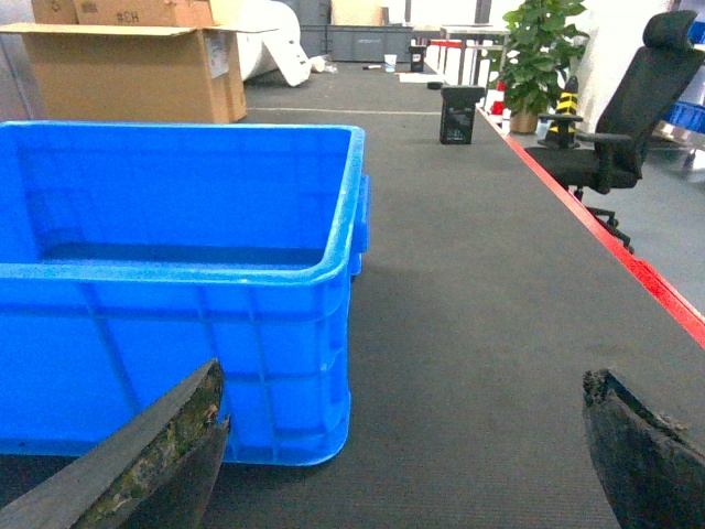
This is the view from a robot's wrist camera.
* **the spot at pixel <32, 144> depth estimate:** 513 mm
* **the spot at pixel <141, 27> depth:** 1026 mm
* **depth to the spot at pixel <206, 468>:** 90 mm
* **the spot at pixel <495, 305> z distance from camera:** 505 mm
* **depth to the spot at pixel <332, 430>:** 311 mm
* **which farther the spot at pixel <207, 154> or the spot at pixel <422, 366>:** the spot at pixel <207, 154>
